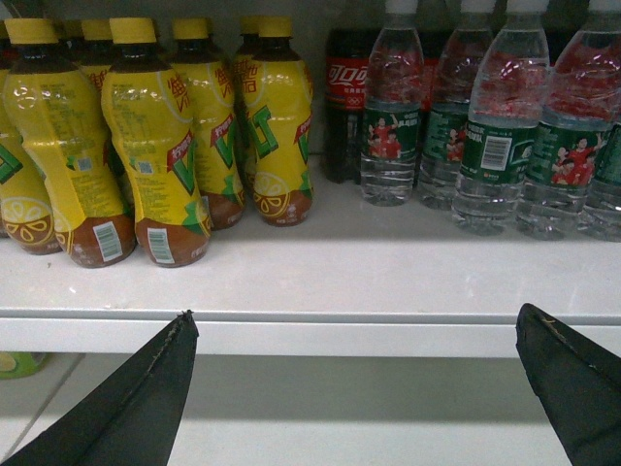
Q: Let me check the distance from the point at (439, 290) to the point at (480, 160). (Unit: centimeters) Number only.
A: 13.9
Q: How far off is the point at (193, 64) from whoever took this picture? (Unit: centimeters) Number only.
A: 34.1
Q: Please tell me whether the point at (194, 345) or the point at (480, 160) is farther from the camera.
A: point at (480, 160)
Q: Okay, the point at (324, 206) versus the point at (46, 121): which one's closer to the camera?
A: point at (46, 121)
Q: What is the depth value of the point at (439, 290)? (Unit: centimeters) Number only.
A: 33.8
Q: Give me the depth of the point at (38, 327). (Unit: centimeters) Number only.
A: 31.3
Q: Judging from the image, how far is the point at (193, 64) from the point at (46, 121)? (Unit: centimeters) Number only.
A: 12.5
